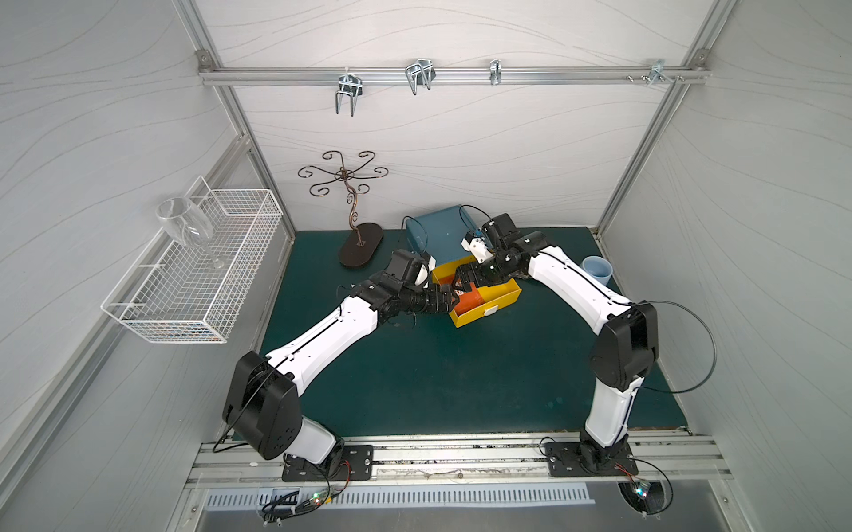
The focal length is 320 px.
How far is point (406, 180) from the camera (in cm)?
111.0
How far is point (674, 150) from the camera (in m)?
0.91
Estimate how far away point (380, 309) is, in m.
0.57
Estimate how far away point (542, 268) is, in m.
0.60
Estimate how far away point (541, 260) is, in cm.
60.9
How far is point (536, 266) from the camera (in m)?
0.61
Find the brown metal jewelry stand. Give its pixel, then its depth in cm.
(362, 240), 117.0 cm
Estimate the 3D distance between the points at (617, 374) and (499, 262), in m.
0.32
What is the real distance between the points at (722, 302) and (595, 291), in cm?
45.6
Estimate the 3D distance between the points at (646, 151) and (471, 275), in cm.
70.5
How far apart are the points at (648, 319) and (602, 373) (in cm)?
11.2
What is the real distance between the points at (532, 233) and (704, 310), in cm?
51.3
